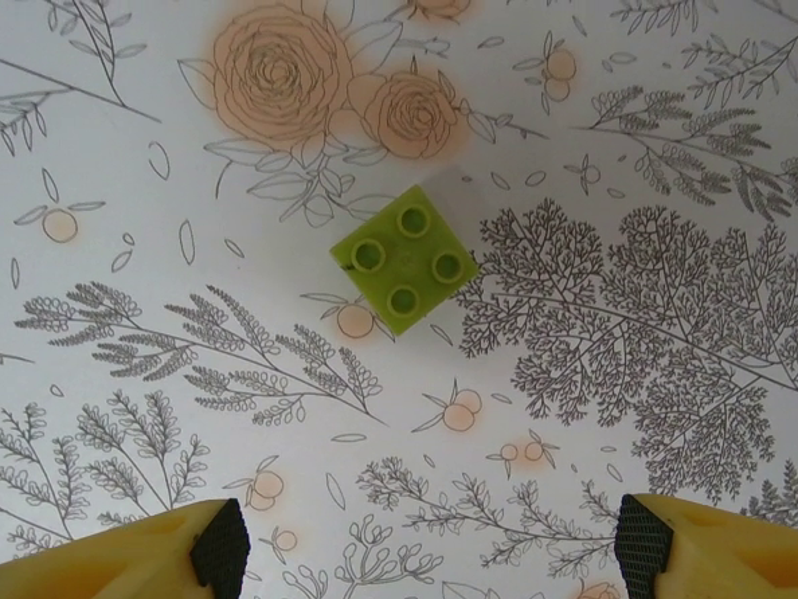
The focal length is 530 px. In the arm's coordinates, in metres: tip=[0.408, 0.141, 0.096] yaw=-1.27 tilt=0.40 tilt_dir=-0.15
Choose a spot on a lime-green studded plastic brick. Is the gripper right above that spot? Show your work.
Lime-green studded plastic brick: pixel (403, 258)
Going straight down, the gripper lands at: (385, 411)
Error right in the picture: about 0.004 m
Error up in the picture: about 0.049 m
Picture right, in the arm's axes = (cos(yaw), sin(yaw)) = (cos(-1.27), sin(-1.27)) = (0.296, -0.955)
Picture up, in the arm's axes = (-sin(yaw), cos(yaw)) = (0.955, 0.296)
Move = error right * picture right + error up * picture up = 0.004 * (0.296, -0.955) + 0.049 * (0.955, 0.296) = (0.048, 0.011) m
Target = tip + move = (0.408, 0.141) + (0.048, 0.011) = (0.456, 0.152) m
Length of the move = sqrt(0.048^2 + 0.011^2) = 0.049 m
Lined up (within 0.02 m)? 0.049 >= 0.02, so no
